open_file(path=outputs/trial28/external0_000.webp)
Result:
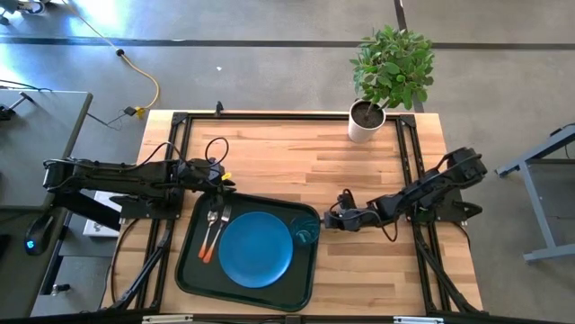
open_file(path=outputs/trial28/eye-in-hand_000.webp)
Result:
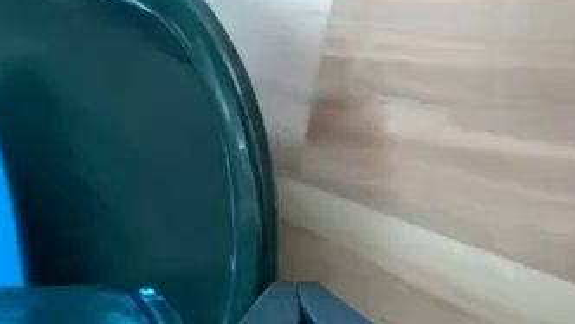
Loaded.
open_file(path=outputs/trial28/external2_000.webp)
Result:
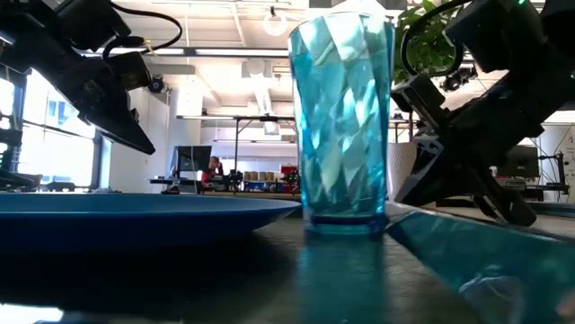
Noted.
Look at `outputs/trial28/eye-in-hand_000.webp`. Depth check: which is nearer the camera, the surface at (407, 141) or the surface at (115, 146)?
surface at (407, 141)
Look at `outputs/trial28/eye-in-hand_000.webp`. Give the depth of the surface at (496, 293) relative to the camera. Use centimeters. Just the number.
10.1
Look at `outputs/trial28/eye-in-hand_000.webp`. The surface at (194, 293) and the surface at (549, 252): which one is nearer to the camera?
surface at (549, 252)
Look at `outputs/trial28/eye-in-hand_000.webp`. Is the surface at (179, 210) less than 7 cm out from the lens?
No
